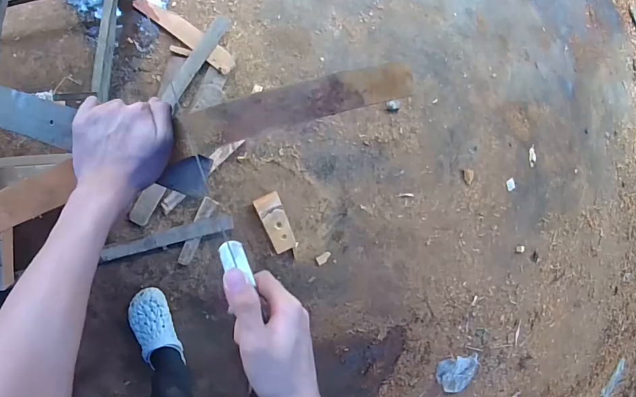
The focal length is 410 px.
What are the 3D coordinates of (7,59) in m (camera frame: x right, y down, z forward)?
(-0.822, -0.438, 0.867)

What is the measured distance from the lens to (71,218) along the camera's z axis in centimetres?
30.5

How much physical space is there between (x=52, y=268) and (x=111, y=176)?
0.11 meters

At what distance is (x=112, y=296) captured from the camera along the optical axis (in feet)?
3.40

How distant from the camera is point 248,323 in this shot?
0.31m

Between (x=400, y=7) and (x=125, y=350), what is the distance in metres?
1.34

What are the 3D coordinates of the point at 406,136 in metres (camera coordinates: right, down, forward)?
(0.271, -0.191, 1.233)

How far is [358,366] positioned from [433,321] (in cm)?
31.0

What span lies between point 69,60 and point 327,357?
3.857ft

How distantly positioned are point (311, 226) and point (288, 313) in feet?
2.72

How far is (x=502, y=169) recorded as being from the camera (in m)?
1.37

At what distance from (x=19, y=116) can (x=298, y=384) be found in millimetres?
404

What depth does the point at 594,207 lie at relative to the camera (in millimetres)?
1578

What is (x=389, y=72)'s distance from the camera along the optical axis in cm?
47.5

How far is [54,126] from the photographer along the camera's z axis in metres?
0.38

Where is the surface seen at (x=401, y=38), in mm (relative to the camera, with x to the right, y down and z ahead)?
(271, -494, 1188)

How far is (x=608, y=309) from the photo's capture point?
1768 millimetres

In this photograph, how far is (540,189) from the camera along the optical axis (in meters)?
1.44
